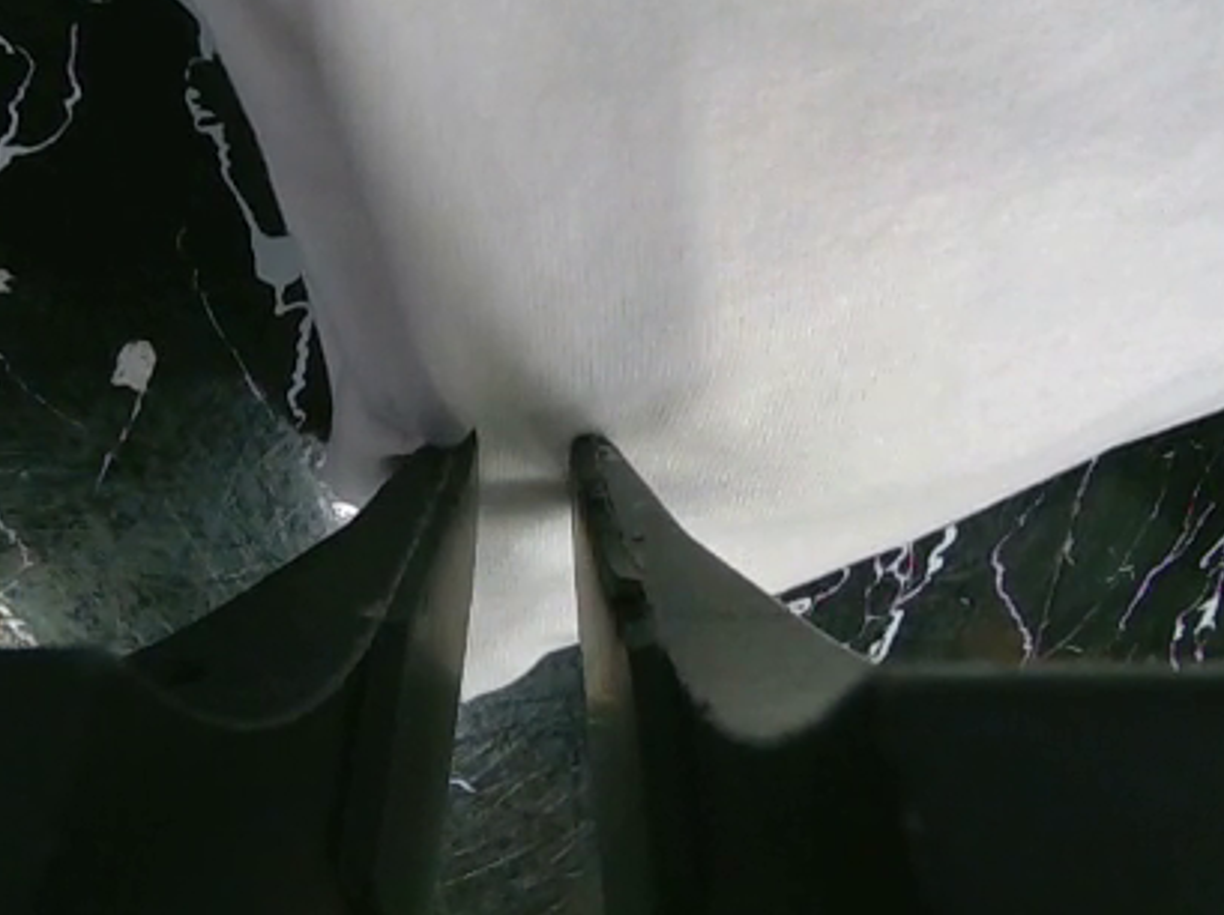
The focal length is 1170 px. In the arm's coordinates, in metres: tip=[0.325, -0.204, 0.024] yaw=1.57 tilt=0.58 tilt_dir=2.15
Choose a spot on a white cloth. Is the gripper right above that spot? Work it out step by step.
White cloth: at (845, 49)
Going straight down, the gripper lands at: (513, 467)
Gap right in the picture: about 0.036 m
Gap up in the picture: about 0.053 m
Picture right, in the arm's axes = (cos(yaw), sin(yaw)) = (cos(1.57), sin(1.57)) = (0.001, 1.000)
Picture up, in the arm's axes = (-sin(yaw), cos(yaw)) = (-1.000, 0.001)
Move = gap right * picture right + gap up * picture up = 0.036 * (0.001, 1.000) + 0.053 * (-1.000, 0.001) = (-0.053, 0.036) m
Target = tip + move = (0.325, -0.204) + (-0.053, 0.036) = (0.272, -0.168) m
Length of the move = sqrt((-0.053)^2 + 0.036^2) = 0.064 m
Lined up (within 0.02 m)? 0.064 >= 0.02, so no
